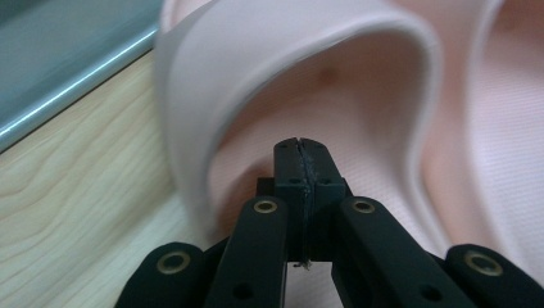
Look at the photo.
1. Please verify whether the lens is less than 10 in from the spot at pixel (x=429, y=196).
Yes.
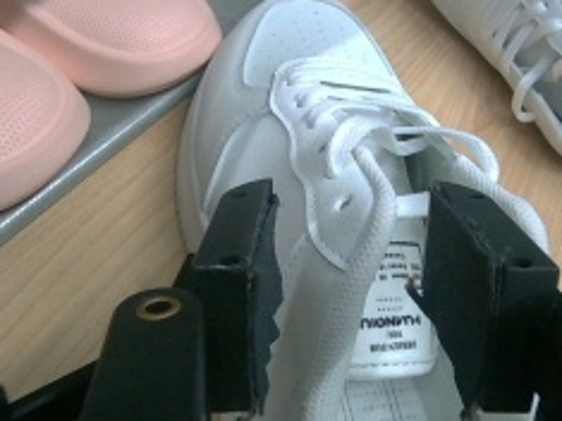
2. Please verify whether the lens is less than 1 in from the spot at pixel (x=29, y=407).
No.
